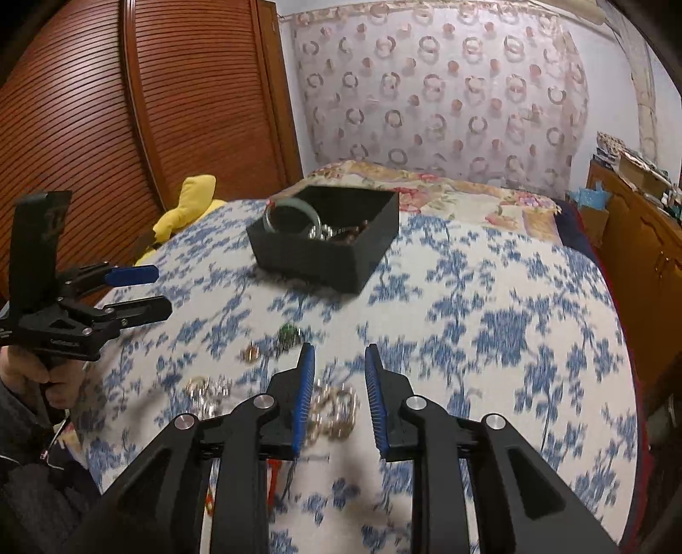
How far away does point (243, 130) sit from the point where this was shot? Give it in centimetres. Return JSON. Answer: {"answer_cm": 100.2}
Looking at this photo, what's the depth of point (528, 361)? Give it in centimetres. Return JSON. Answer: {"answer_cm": 16.3}
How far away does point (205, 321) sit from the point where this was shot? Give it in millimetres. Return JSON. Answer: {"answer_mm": 243}
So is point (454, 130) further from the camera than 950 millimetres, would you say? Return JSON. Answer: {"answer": true}
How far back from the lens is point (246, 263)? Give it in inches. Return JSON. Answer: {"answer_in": 12.4}
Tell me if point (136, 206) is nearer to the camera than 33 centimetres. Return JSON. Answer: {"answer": false}
